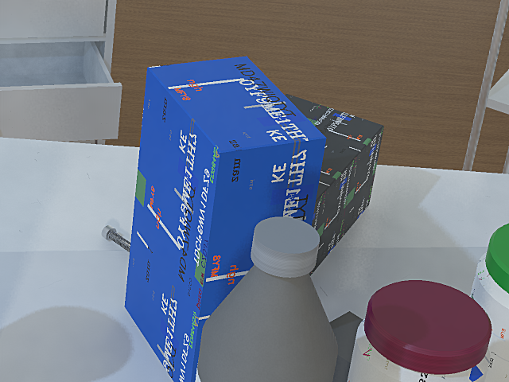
Question: Give the range difference of the point at 413,126 relative to the bolt seen at 115,237. [metres] A rough figure will do.
Answer: 2.10 m

Question: Tell me how far it is between the box seen at 210,194 and the point at 452,64. [metres] A rough figure will do.
Answer: 2.63 m

Question: Can you estimate how far the point at 413,126 is from the point at 407,48? [metres] A rough figure will do.
Answer: 0.37 m

Question: Which lies at the greater depth: the point at 414,335 or the point at 195,371?
Answer: the point at 195,371

Question: distance from camera to the box seen at 210,194? [metres] A rough figure will do.
Answer: 0.80 m

Question: i need the depth for the jar seen at 421,336
[metres] A rough figure will do.
Answer: 0.74 m

Question: What's the 3D distance the jar seen at 421,336 to the bolt seen at 115,237? [metres] A rough figure will do.
Answer: 0.31 m

